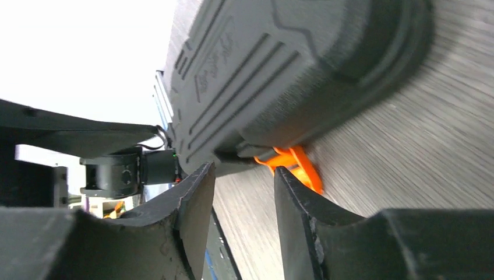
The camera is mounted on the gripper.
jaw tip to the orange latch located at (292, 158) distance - 6 cm.
